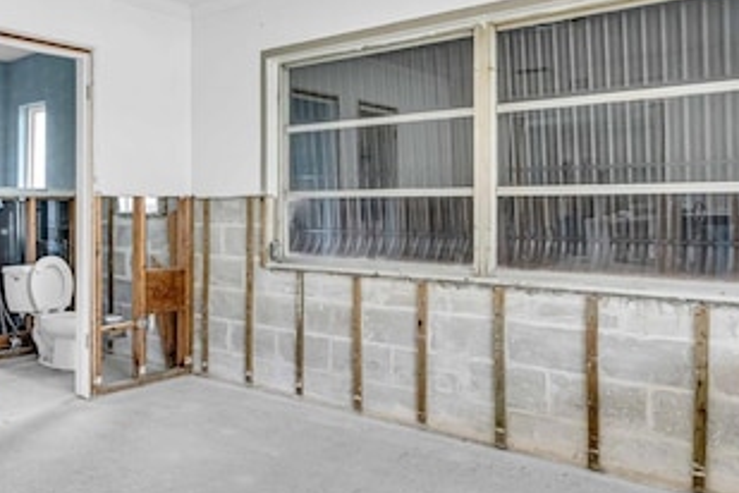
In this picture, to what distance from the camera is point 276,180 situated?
16.3 feet

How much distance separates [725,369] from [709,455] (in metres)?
0.40

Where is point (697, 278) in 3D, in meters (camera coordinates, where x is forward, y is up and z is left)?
(3.66, -0.14, -1.48)

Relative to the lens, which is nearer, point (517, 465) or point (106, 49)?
point (517, 465)

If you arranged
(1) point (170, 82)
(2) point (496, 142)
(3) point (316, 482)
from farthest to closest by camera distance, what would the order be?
(1) point (170, 82) → (2) point (496, 142) → (3) point (316, 482)

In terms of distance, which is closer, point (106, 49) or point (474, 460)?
point (474, 460)

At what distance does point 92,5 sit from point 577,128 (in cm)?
321

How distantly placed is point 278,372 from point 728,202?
9.32 feet

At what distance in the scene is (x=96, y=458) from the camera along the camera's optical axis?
3529 millimetres

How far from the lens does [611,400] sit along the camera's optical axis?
3766 millimetres

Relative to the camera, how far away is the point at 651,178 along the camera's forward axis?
12.3 feet

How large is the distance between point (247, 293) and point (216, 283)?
0.32 meters

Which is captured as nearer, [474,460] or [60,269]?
[474,460]

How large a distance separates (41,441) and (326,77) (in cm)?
290

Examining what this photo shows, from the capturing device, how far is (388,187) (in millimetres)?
4583

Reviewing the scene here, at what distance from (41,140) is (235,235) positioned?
308 cm

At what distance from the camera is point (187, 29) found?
17.5 feet

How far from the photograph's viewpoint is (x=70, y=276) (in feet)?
19.2

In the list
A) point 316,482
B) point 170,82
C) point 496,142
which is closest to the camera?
point 316,482

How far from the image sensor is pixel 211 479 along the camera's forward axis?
3353 mm

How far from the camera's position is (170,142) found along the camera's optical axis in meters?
5.23

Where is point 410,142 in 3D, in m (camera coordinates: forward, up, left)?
(4.49, 0.65, -0.22)

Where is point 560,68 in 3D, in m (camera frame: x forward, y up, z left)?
(4.00, 0.96, -0.98)
